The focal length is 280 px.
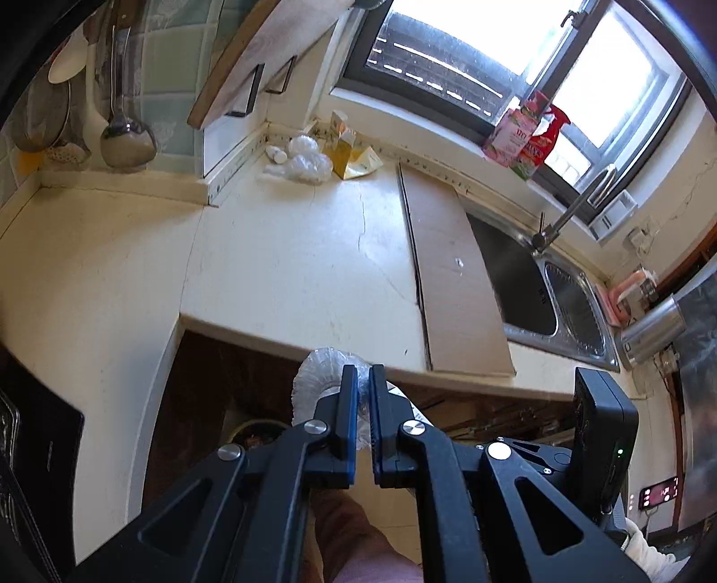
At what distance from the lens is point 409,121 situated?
1.854 ft

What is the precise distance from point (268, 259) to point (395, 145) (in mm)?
487

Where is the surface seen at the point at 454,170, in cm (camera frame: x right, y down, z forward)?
(26.4, -36.3, 65.3)

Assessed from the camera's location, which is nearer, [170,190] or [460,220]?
[170,190]

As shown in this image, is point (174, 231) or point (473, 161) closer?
point (174, 231)

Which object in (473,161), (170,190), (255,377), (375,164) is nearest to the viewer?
(170,190)

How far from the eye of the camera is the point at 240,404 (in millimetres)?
776

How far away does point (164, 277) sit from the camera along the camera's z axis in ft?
0.93

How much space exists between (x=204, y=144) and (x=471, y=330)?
475mm

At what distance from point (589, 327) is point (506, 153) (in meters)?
0.62

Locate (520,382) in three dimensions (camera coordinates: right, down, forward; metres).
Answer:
(0.266, 0.127, 0.380)

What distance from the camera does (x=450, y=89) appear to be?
0.59 meters

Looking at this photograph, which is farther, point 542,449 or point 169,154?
point 169,154

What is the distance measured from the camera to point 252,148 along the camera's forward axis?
46.1 cm

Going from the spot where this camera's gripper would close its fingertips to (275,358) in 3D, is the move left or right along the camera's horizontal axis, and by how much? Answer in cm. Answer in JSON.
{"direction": "left", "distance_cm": 10.0}

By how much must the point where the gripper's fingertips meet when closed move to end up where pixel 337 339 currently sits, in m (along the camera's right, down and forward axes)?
(-0.023, 0.007, 0.191)

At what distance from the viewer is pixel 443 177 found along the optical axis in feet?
2.20

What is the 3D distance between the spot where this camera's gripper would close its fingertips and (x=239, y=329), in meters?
0.20

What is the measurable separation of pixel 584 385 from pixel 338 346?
0.832 ft

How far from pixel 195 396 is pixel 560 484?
58.9 centimetres

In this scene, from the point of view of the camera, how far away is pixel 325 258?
0.38 m

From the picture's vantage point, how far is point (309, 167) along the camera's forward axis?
16.65 inches

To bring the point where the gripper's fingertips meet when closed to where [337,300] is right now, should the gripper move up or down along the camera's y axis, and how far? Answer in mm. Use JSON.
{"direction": "up", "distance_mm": 39}

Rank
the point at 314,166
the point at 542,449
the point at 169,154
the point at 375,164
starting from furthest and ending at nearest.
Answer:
the point at 375,164, the point at 314,166, the point at 169,154, the point at 542,449

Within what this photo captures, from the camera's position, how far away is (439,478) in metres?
0.05

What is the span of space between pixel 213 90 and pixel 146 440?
0.37 m

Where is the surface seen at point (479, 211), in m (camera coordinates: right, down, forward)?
(0.335, -0.252, 0.670)
